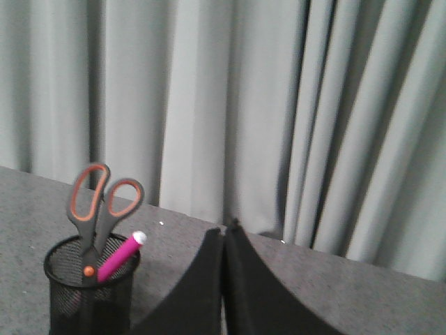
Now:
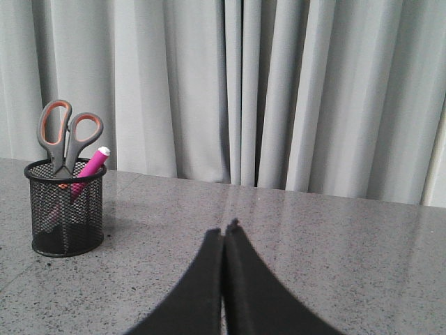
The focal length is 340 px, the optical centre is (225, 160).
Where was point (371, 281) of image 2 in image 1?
out of view
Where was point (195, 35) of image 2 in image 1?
[260, 67]
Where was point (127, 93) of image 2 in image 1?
[177, 128]
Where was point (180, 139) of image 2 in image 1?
[230, 180]
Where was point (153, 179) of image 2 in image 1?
[196, 225]
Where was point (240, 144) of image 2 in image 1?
[299, 196]
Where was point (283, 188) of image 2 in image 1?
[345, 253]
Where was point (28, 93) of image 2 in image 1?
[74, 117]
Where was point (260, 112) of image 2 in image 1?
[328, 163]
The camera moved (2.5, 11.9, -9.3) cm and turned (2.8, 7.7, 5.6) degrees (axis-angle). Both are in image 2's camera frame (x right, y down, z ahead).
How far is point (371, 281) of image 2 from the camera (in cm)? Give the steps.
In image 1: out of view, so can't triangulate
Depth ≈ 39.8 cm
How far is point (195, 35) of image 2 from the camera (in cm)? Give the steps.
In image 1: (260, 67)
Lens distortion: small
With the camera's turn undone = (260, 67) rotated by (-2.8, -7.7, -5.6) degrees = (206, 84)
Shift in y = 84 - 35 = 49 px
Pixels from centre = 84 - 160 = -76 px
Depth = (focal length × move down - pixels from centre × move ahead) / shift = (340 × 11.9 - (-76) × (-9.3)) / 49 = (4046 - 706.8) / 49 = 3339.2 / 49 = 68.1 cm
